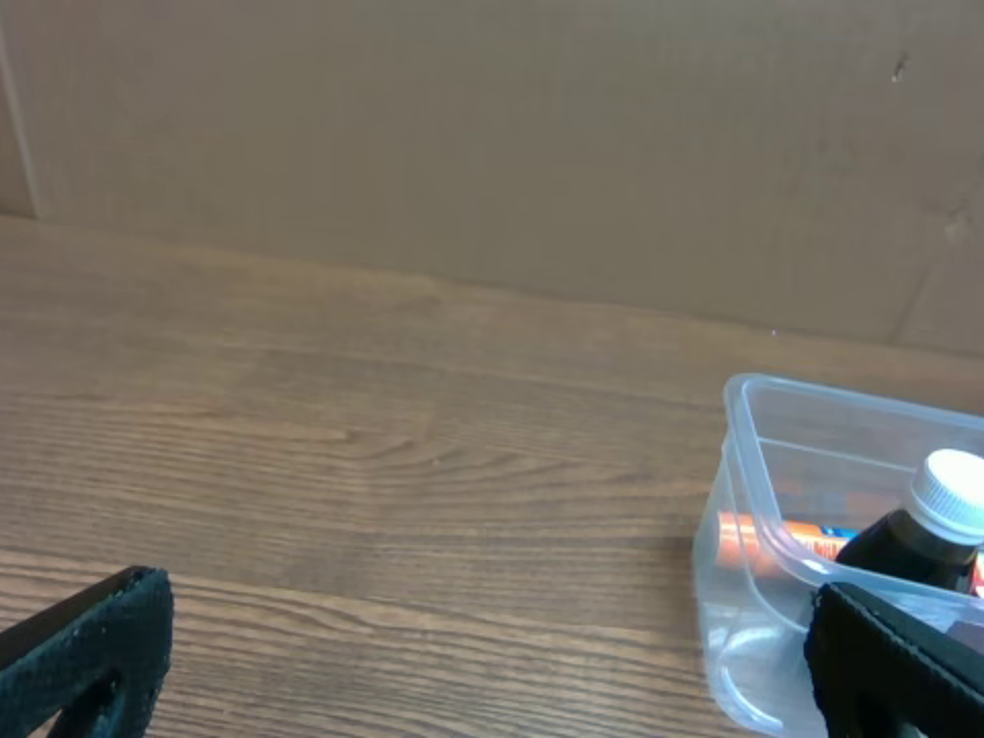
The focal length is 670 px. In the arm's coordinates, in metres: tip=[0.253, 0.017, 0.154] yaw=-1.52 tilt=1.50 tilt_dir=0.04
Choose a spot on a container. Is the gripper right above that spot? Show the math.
Container: at (825, 447)
Where the gripper would land: below the image
Offset right in the image: about 0.179 m
Offset up in the image: about 0.198 m
Image right, in the arm's axes = (cos(yaw), sin(yaw)) = (cos(-1.52), sin(-1.52)) = (0.051, -0.999)
Image up, in the arm's axes = (-sin(yaw), cos(yaw)) = (0.999, 0.051)
Move = offset right * image right + offset up * image up = 0.179 * (0.051, -0.999) + 0.198 * (0.999, 0.051) = (0.207, -0.169) m
Target = tip + move = (0.253, 0.017) + (0.207, -0.169) = (0.460, -0.152) m
Length of the move = sqrt(0.207^2 + (-0.169)^2) = 0.267 m
Lined up (within 0.02 m)? 0.267 >= 0.02, so no
